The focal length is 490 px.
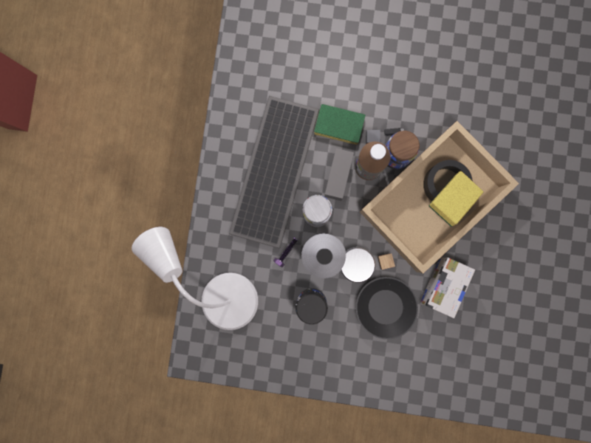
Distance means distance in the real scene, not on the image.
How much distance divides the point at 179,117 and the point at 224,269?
1166 mm

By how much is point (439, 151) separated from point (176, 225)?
1.293m

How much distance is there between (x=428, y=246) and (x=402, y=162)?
0.224m

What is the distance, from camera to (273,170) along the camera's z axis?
120.1cm

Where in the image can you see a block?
(338, 174)

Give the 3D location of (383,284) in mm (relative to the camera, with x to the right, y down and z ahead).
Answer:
(211, 152, 1179)

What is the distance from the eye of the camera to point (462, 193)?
1.109 meters

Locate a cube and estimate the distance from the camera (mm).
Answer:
[385, 261], 1163 mm

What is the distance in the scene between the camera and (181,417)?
6.850 ft

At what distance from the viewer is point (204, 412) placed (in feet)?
6.841

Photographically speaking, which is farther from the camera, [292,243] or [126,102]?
[126,102]

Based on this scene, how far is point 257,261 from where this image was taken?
1.207m

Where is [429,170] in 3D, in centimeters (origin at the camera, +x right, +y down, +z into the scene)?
(32.0, -12.1, 117.0)

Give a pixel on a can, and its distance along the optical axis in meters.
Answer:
[358, 265], 1.162 meters

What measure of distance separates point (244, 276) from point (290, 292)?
12.1 cm

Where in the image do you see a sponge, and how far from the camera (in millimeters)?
[339, 124], 1191 millimeters

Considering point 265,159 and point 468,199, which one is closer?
point 468,199

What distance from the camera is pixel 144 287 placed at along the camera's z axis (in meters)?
2.126

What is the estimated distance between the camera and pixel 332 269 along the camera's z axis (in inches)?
37.15

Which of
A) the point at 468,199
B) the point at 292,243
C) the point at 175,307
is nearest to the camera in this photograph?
the point at 468,199

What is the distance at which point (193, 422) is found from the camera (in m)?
2.085
